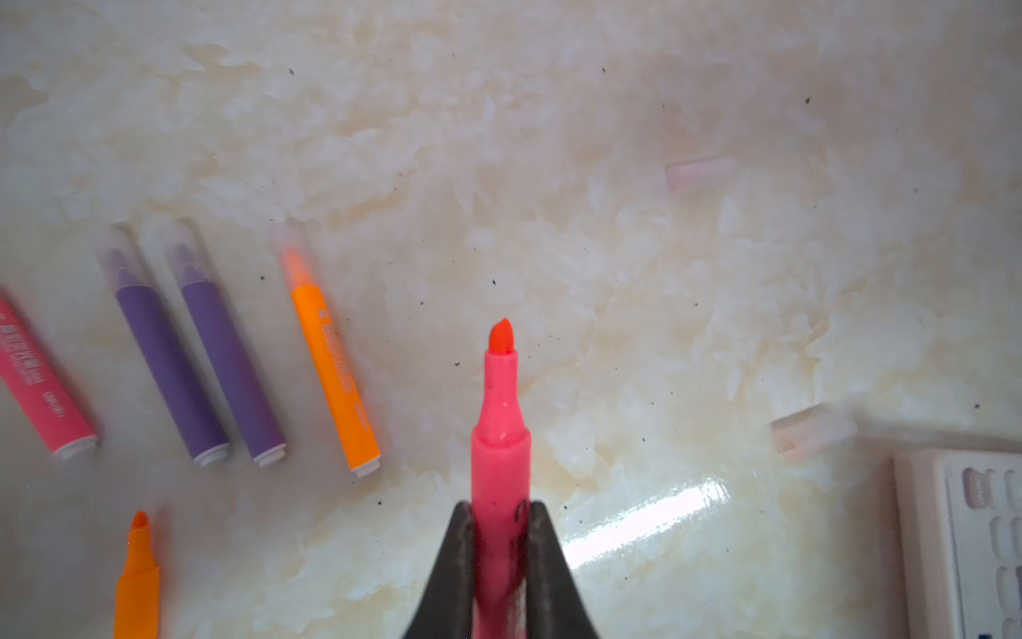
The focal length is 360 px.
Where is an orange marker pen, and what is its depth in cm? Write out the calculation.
Location: (306, 296)
Opposite edges: (284, 224), (369, 473)
Span in pixels = sqrt((369 - 284)**2 + (473 - 224)**2) = 263 px
Actual span ~ 14.1 cm
Depth = focal length * actual span / span in pixels = 360 * 14.1 / 263 = 19.3 cm
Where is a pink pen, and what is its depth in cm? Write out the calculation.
Location: (502, 437)
Opposite edges: (472, 478), (530, 479)
Span in pixels = sqrt((530 - 472)**2 + (479 - 478)**2) = 58 px
Actual span ~ 1.3 cm
Depth = focal length * actual span / span in pixels = 360 * 1.3 / 58 = 8.1 cm
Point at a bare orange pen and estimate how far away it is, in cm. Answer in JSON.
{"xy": [136, 602], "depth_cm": 16.7}
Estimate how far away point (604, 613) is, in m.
0.185
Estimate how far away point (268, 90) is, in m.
0.222
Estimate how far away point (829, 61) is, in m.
0.244
